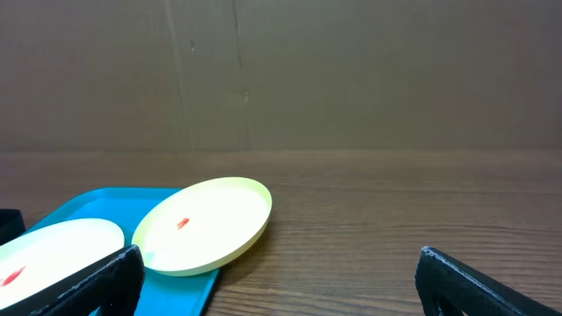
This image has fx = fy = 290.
Does steering the gripper right carry it away from the tray at column 172, row 295? (Y/N)

Y

If the robot picked up the tray at column 172, row 295 and carried it over to the plate at column 204, row 226, would it move up or down in the image?

up

Picture the gripper moving 9.8 cm forward the way it points: would its fingertips end up past the plate at column 204, row 226? (Y/N)

N

Say right or left: where are the gripper jaws relative to the plate at column 204, row 226 in the photo?

right

Is advancing the gripper 9 cm enough to take its fingertips past the tray at column 172, row 295? (Y/N)

N

